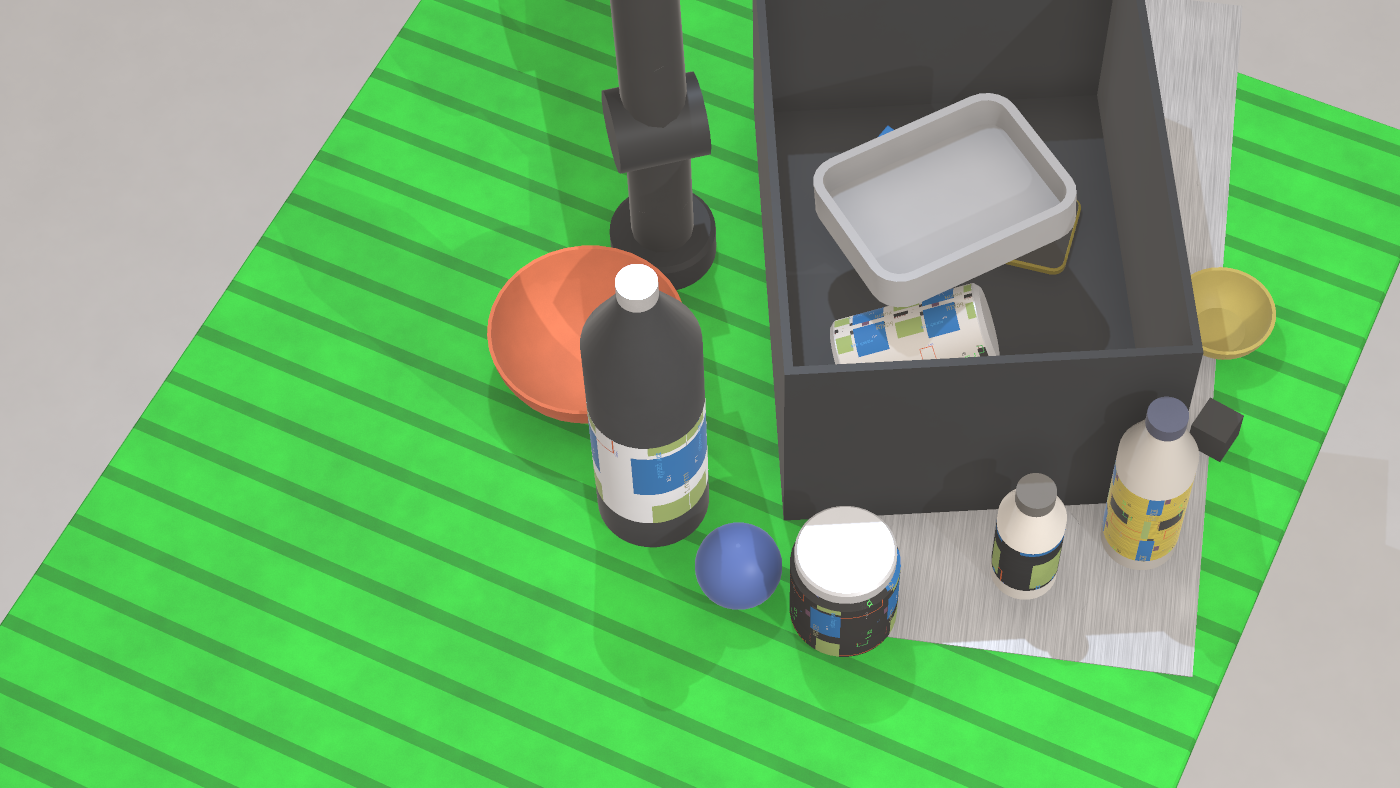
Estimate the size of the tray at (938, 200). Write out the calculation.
Actual size ≈ 18.4 cm
Opposite edges: (839, 246), (1049, 150)
Size in pixels = √((1049 - 839)² + (246 - 150)²) = 231 px
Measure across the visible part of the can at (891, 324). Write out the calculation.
Actual size ≈ 12.8 cm
Opposite edges: (830, 328), (992, 319)
Size in pixels = √((992 - 830)² + (328 - 319)²) = 162 px
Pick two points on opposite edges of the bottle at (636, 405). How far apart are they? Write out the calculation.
Actual size ≈ 8.6 cm
Opposite edges: (587, 408), (704, 402)
Size in pixels = √((704 - 587)² + (408 - 402)²) = 117 px
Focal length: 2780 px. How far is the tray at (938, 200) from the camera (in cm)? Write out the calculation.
Distance from the camera = focal length × actual size / size in pixels = 2780 × 18.4 / 231 = 221.4 cm
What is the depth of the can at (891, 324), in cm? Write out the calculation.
Distance from the camera = focal length × actual size / size in pixels = 2780 × 12.8 / 162 = 219.7 cm
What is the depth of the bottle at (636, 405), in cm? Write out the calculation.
Distance from the camera = focal length × actual size / size in pixels = 2780 × 8.6 / 117 = 204.3 cm
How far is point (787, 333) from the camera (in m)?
2.00
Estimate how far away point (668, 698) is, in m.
2.10
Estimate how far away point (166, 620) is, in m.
2.14
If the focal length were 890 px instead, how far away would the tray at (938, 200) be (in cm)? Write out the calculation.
Distance from the camera = focal length × actual size / size in pixels = 890 × 18.4 / 231 = 70.9 cm
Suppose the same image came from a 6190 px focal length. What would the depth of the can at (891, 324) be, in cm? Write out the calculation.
Distance from the camera = focal length × actual size / size in pixels = 6190 × 12.8 / 162 = 489.1 cm
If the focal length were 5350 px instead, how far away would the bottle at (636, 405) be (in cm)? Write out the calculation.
Distance from the camera = focal length × actual size / size in pixels = 5350 × 8.6 / 117 = 393.2 cm
